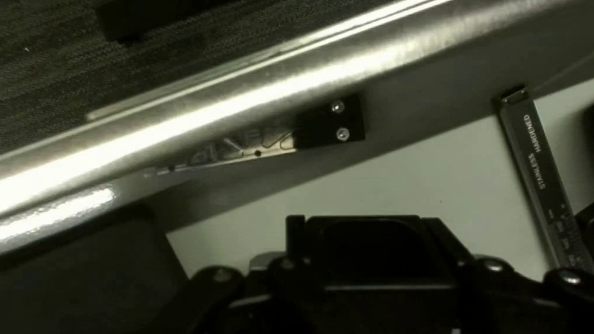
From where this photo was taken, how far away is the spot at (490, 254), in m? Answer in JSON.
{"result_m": 0.226}

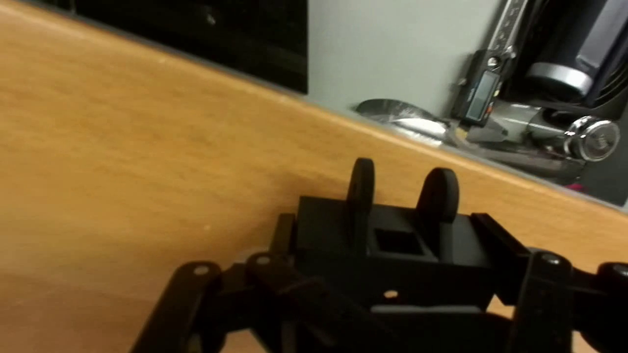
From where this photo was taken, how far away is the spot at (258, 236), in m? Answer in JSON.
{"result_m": 0.178}

